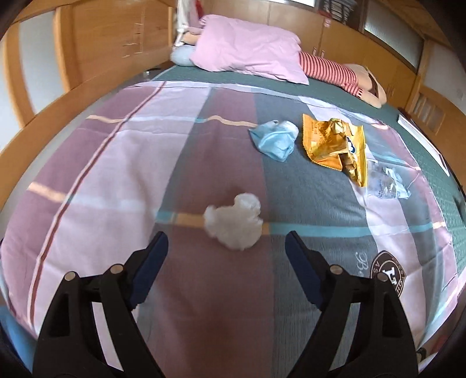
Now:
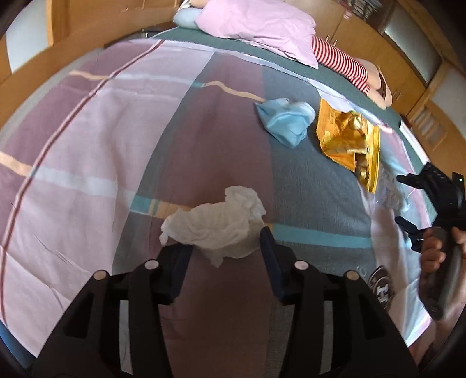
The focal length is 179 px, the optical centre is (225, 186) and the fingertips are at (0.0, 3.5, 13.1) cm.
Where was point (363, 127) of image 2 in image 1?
[345, 130]
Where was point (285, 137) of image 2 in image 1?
[274, 154]
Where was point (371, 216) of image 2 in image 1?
[366, 207]
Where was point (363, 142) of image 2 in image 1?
[345, 144]
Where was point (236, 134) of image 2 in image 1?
[234, 157]
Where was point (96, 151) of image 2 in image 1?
[124, 179]
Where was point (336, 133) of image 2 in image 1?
[322, 141]
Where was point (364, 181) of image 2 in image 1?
[355, 177]
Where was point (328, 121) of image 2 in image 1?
[313, 132]
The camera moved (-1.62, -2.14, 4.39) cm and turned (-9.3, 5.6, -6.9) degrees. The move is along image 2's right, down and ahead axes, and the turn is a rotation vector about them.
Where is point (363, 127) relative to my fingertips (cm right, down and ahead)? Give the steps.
In image 1: (345, 130)
Lens distortion: too large to triangulate
Depth ≈ 19.7 cm
Right of the camera ≈ 20.4 cm
Down from the camera ≈ -8.9 cm
From the fingertips = (right, down, depth) - fingertips = (20.4, -8.9, 19.7) - (0.0, 3.5, 13.1) = (20.4, -12.4, 6.6) cm
Would the fingertips close on that exact spot? no
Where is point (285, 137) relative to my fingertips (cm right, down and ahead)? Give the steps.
In image 1: (274, 154)
Lens distortion: too large to triangulate
Depth ≈ 19.5 cm
Right of the camera ≈ 7.0 cm
Down from the camera ≈ -5.7 cm
From the fingertips = (right, down, depth) - fingertips = (7.0, -5.7, 19.5) - (0.0, 3.5, 13.1) = (7.0, -9.2, 6.4) cm
Would the fingertips close on that exact spot? no
